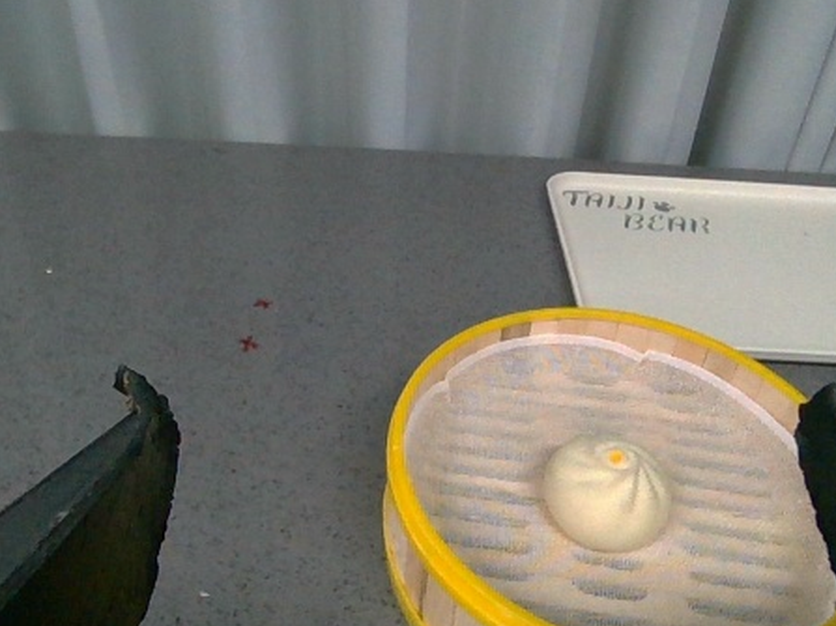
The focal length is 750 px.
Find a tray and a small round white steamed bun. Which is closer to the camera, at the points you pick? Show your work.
Tray: at (820, 275), depth ≈ 60.9 cm
Small round white steamed bun: at (608, 496), depth ≈ 33.6 cm
Compare the depths: 33.6 < 60.9
Answer: small round white steamed bun
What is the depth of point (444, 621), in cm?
29.9
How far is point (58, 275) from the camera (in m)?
0.562
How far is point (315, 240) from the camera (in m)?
0.625
